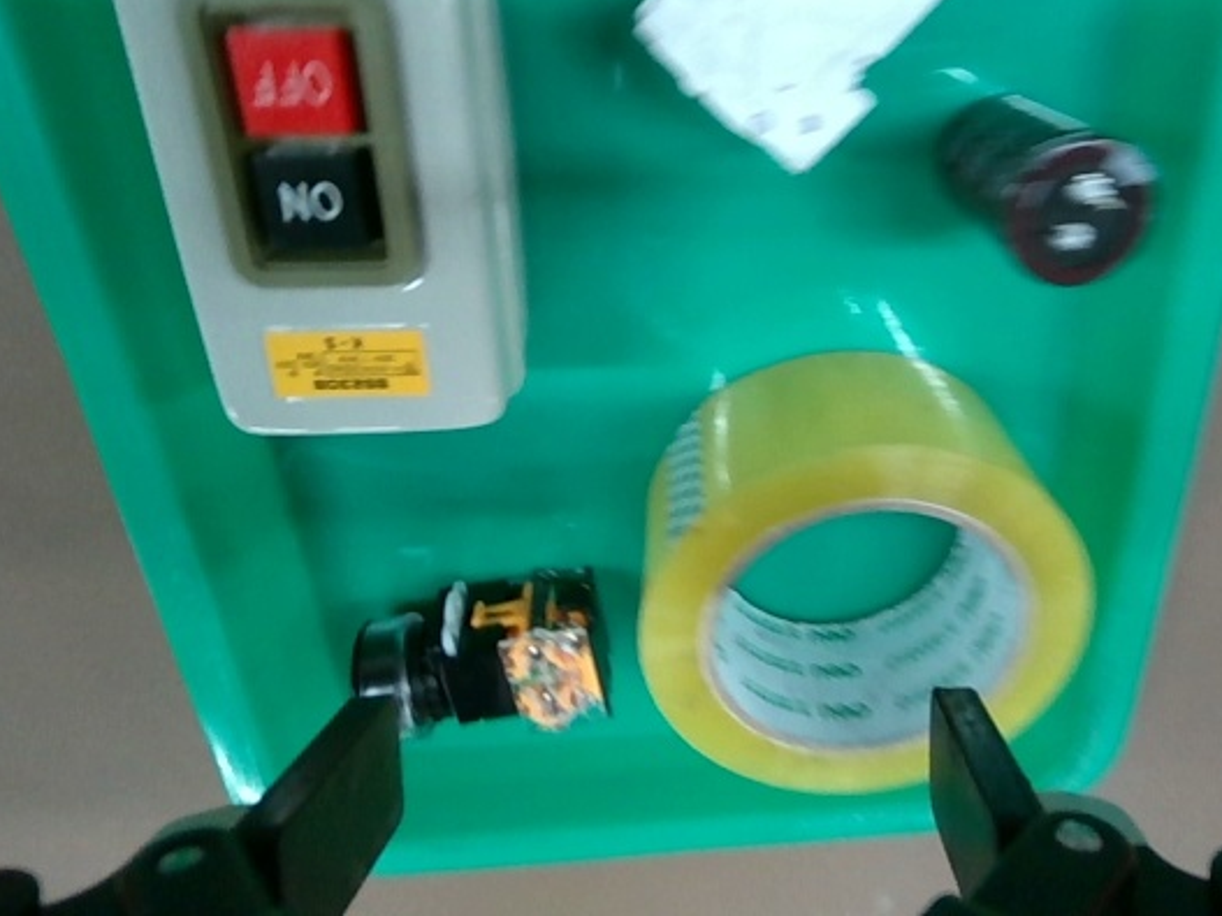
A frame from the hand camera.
> To get to the tape, does the black button need to travel up or down in the frame?
down
> As the frame is displayed, does the green tray at pixel 580,406 sit down or up from the black button?
down
> Given a 1 centimeter finger opening, is the black button narrow enough? Yes or no?
no
> Compared with the green tray at pixel 580,406, is the grey switch box at pixel 325,177 closer to the camera or farther from it?
closer
> If the robot picked up the black button, which horizontal direction would it need to carry it to reach the green tray at pixel 580,406?
left
> So in this shot, is the grey switch box at pixel 325,177 right or left of the green tray at pixel 580,406?
left
> In relation to the grey switch box at pixel 325,177, is the tape right or left in the image?
right
> is the grey switch box at pixel 325,177 down or up from the tape in the frame
up
